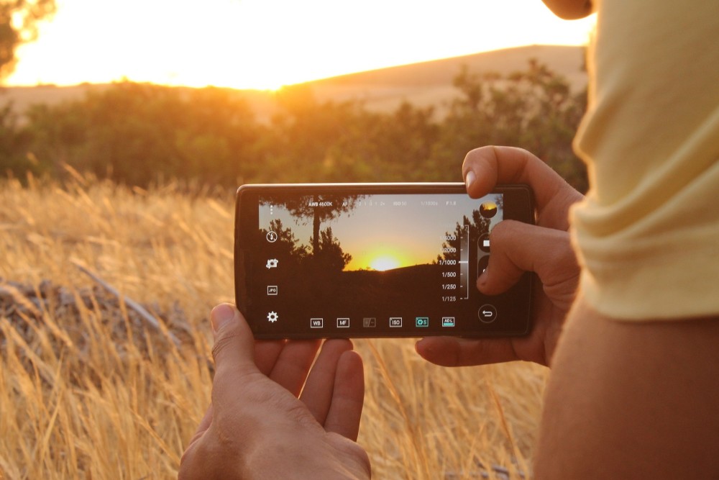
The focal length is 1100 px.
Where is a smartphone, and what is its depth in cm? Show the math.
Position in the image: (374, 260)
Edges: (234, 256), (530, 275)
Apparent size = √((530 − 234)² + (275 − 256)²) = 297 px
True size ≈ 14.8 cm
Distance from the camera = focal length × true size / apparent size = 1100 × 14.8 / 297 = 54.8 cm
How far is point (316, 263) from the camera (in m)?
0.55
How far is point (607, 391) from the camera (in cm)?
33.1
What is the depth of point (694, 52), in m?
0.31
